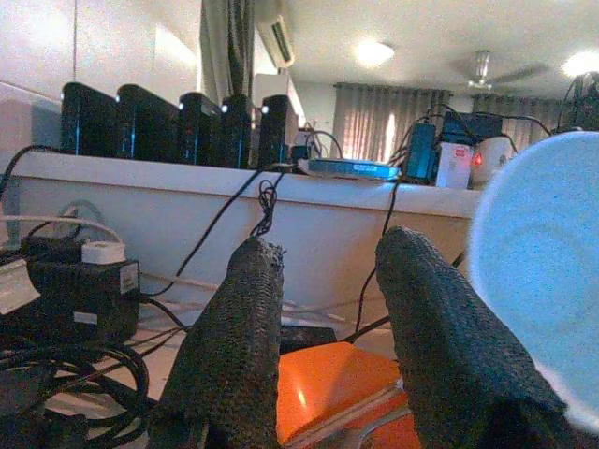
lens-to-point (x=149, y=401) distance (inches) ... 13
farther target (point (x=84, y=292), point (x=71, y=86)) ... point (x=71, y=86)
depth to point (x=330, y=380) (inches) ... 15
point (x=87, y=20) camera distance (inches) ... 26
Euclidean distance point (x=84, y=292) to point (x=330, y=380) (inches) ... 11
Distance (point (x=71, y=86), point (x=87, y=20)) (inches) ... 8
